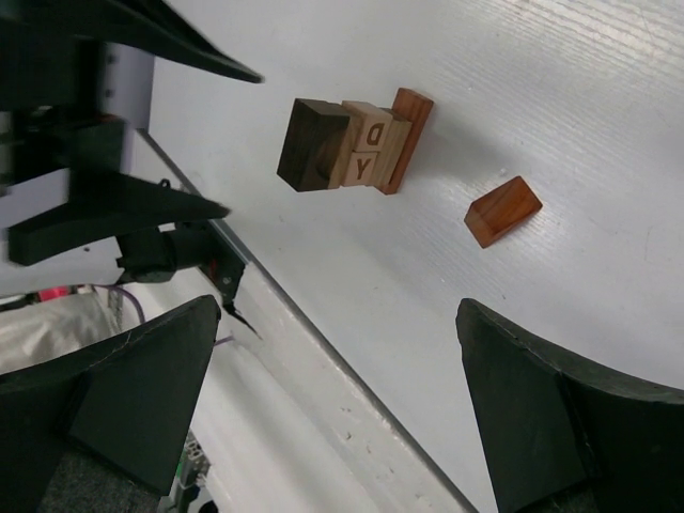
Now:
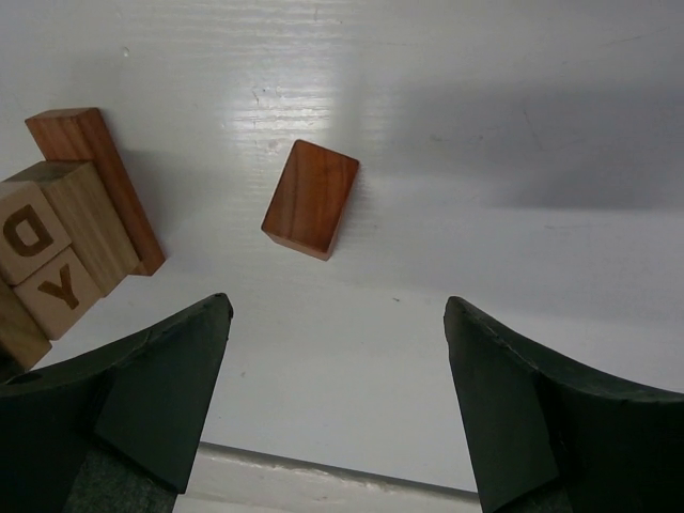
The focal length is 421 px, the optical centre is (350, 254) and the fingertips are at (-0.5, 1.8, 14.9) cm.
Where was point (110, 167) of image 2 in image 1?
[416, 130]
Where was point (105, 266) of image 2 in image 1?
[378, 172]
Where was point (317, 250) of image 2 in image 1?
[489, 233]
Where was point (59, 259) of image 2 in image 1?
[371, 154]
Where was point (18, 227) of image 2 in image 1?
[375, 129]
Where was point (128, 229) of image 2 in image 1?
[398, 163]
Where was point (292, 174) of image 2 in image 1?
[505, 188]
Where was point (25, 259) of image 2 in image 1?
[366, 143]
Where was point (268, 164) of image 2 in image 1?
[496, 177]
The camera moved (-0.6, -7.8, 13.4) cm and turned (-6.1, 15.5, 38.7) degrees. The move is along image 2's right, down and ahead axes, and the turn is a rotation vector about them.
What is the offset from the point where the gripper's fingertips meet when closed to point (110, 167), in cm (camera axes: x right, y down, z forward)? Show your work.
Same point in image 1: (416, 130)
Lens distortion: small
Without the rotation = (416, 130) rotated by (6.1, -15.5, -38.7) degrees = (197, 103)
Shift in x = 197 − 110 = 87 px
Pixels from centre = 197 − 350 = -153 px
Depth = (focal length × move right − pixels from centre × move ahead) / shift = (421 × (-0.6) − (-153) × 13.4) / 87 = (-252.6 − (-2050.2)) / 87 = 1797.6 / 87 = 20.7 cm
Right of the camera = (x − centre x) × depth / focal length = (110 − 350) × 20.7 / 421 = -11.8 cm
Down from the camera = (y − centre y) × depth / focal length = (167 − 254) × 20.7 / 421 = -4.3 cm
Offset = (right, down, depth) − fingertips = (-11.8, -4.3, 20.7) − (-0.5, 1.8, 14.9) = (-11.3, -6.1, 5.8) cm
Is that point where the fingertips would close? no
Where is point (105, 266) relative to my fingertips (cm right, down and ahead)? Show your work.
Same point in image 1: (378, 172)
Lens distortion: small
Without the rotation = (378, 172) rotated by (6.1, -15.5, -38.7) degrees = (193, 163)
Shift in y = 163 − 266 = -103 px
Pixels from centre = 163 − 254 = -91 px
Depth = (focal length × move down − pixels from centre × move ahead) / shift = (421 × (-7.8) − (-91) × 13.4) / (-103) = (-3283.8 − (-1219.4)) / (-103) = -2064.4 / (-103) = 20.0 cm
Right of the camera ≈ -11.8 cm
Down from the camera ≈ 0.6 cm
Offset = (right, down, depth) − fingertips = (-11.8, 0.6, 20.0) − (-0.5, 1.8, 14.9) = (-11.3, -1.2, 5.1) cm
Is that point where the fingertips would close? no
